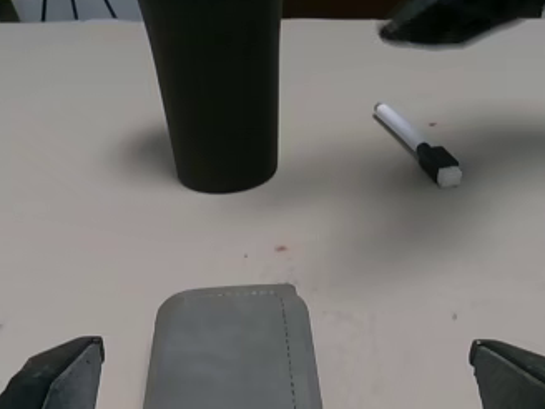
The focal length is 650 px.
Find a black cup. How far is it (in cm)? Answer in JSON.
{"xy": [211, 9], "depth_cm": 30.1}
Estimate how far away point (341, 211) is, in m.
0.339
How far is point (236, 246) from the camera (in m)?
0.322
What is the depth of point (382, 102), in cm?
45.6
